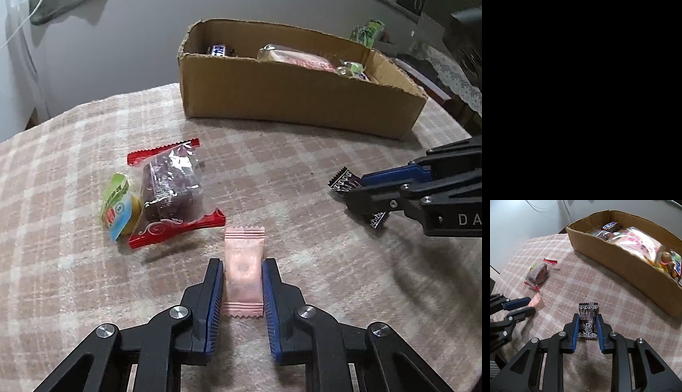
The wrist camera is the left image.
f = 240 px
- At what distance from the camera does the point at [263, 210] appear? Use a full sentence.
- In camera coordinates, the point at [263, 210] has a depth of 163 mm.
- Please tell me the depth of the point at [295, 2] as seen from the camera. Use a full sentence.
- The depth of the point at [295, 2] is 573 mm.
- As seen in the photo, which lies farther from the camera: the point at [230, 169] or the point at [177, 329]? Use a full sentence.
- Between the point at [177, 329] and the point at [230, 169], the one that lies farther from the camera is the point at [230, 169].
- Say which is nearer to the lens: the point at [49, 287] or the point at [298, 155]. Use a full sentence.
- The point at [49, 287] and the point at [298, 155] differ in depth, and the closer of them is the point at [49, 287].
- how far away is the point at [49, 287] from the point at [263, 210]
Use a full sentence.
- Measured in 3D, the distance from the point at [263, 210] to the point at [49, 287] is 154 mm.
